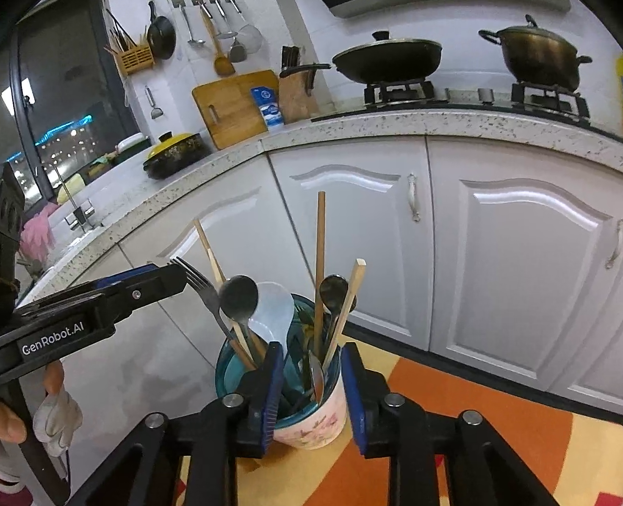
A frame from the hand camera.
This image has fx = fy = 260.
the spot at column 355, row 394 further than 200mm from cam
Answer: no
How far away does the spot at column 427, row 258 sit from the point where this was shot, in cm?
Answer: 57.4cm
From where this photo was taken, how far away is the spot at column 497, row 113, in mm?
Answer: 297mm
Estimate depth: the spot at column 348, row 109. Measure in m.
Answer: 1.039m
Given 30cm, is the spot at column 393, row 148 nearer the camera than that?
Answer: no
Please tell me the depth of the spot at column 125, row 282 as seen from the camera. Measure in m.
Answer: 0.115m
